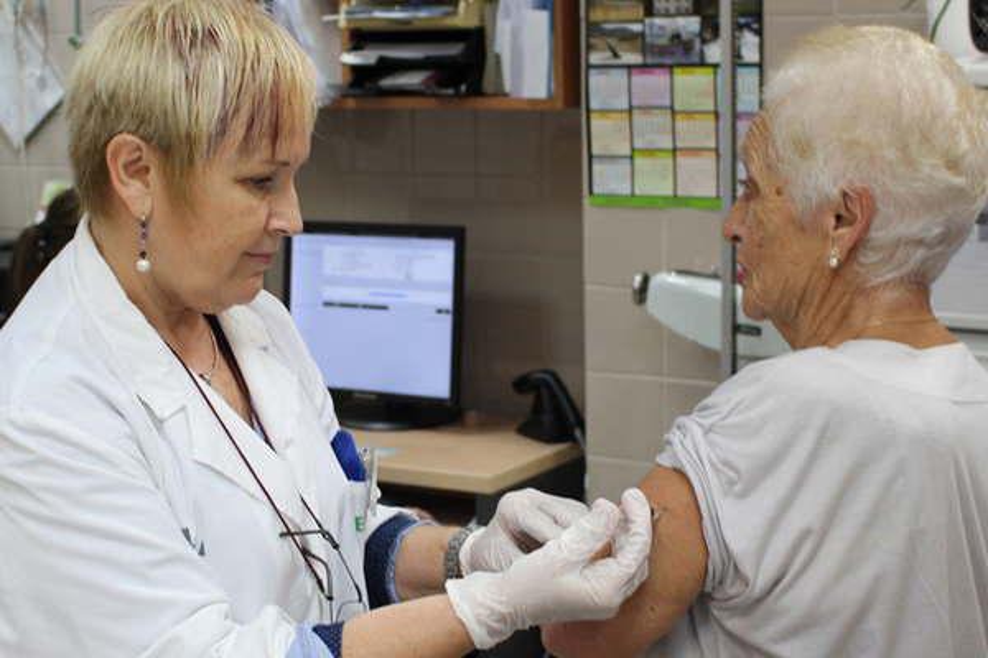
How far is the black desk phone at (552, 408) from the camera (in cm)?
337.3
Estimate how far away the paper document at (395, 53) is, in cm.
332.6
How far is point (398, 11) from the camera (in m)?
3.242
